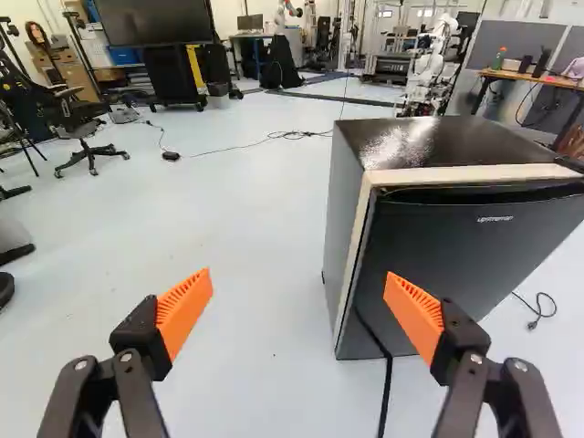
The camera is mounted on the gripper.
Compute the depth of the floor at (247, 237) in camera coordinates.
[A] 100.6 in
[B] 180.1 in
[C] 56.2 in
C
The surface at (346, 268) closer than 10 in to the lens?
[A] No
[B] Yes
A
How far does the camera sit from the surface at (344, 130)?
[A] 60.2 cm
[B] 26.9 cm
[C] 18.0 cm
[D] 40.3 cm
A
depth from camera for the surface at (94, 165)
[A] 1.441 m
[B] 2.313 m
B
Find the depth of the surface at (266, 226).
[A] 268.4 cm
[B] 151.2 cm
B
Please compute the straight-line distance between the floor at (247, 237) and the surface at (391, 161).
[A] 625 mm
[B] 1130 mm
B
